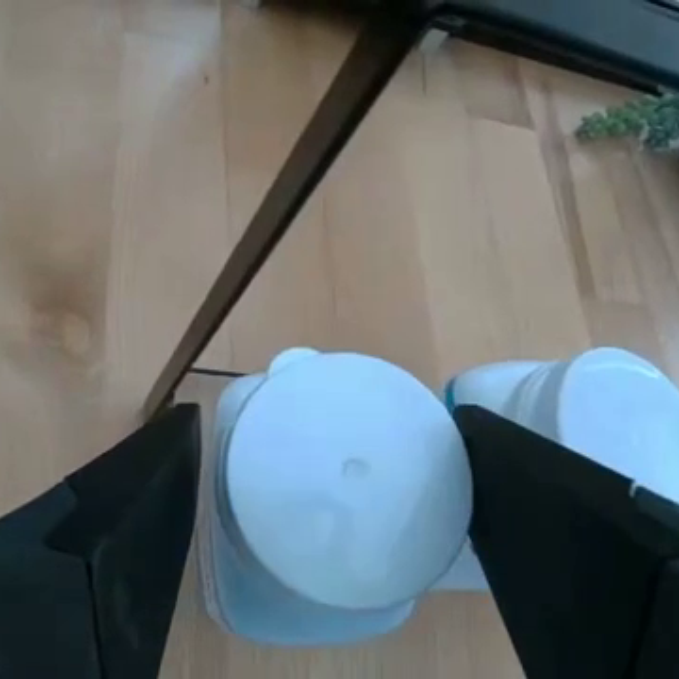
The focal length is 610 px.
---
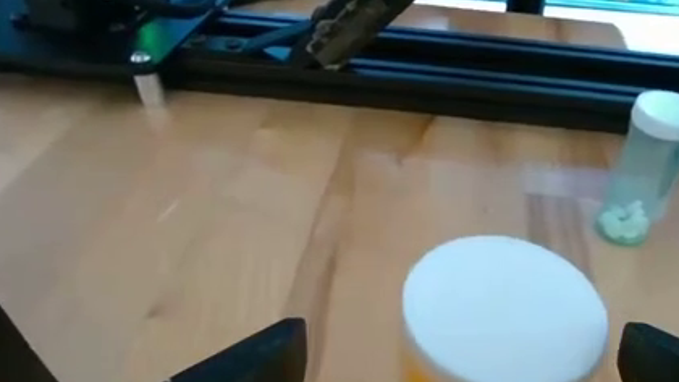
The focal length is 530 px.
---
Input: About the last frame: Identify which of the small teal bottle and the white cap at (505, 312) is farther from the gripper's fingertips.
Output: small teal bottle
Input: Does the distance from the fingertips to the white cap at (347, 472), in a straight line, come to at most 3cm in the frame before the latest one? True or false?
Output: true
